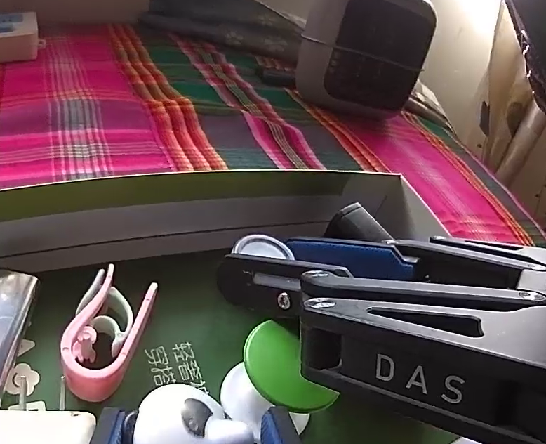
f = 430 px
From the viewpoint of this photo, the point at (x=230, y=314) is 17.0 centimetres away.
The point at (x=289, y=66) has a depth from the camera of 43.8 centimetres.
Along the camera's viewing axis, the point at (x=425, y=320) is 8.7 centimetres out.
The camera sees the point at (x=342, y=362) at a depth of 8.8 centimetres.
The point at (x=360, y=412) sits 15.7 centimetres from the camera.
